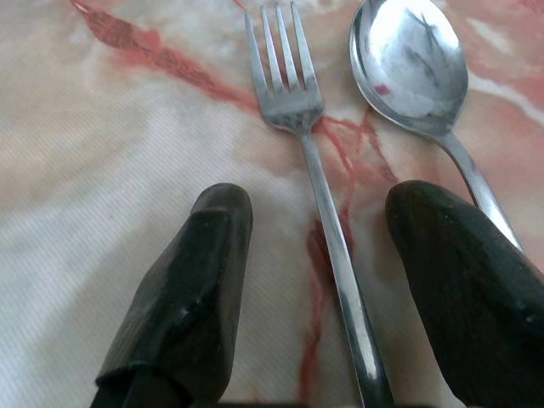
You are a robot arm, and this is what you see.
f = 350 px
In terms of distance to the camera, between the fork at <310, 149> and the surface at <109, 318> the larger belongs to the fork at <310, 149>.
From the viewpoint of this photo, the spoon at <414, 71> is 12.1 centimeters away.
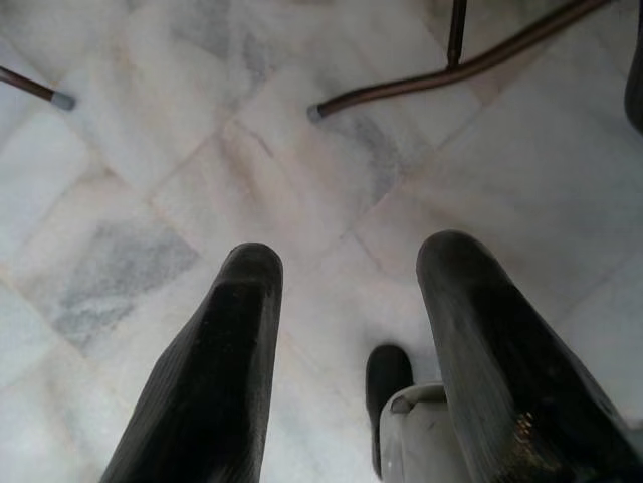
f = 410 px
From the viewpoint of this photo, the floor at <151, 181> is 67.1 centimeters away.
